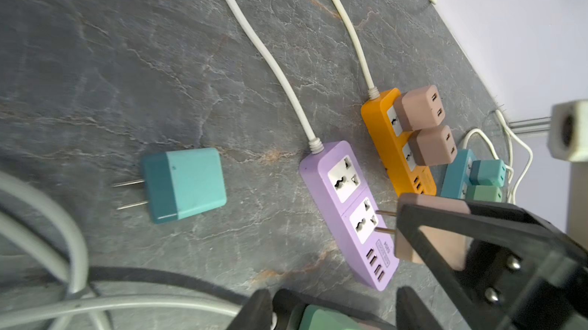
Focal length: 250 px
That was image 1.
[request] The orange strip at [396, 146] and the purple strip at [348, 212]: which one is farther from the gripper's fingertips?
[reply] The orange strip
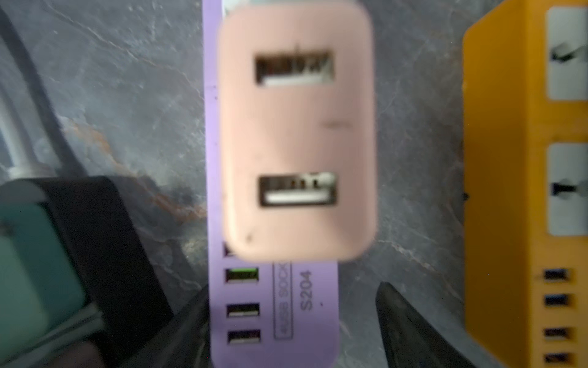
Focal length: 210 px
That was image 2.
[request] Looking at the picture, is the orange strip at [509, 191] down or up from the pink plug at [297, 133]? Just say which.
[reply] Down
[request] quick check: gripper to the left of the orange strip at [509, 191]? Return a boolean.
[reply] True
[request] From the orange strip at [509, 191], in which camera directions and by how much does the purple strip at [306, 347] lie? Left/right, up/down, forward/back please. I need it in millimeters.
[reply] Left 87 millimeters; down 55 millimeters; back 10 millimeters
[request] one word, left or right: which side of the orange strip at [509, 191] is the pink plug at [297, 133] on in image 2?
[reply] Left
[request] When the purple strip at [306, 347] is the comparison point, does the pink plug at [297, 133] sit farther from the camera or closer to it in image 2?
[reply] Closer
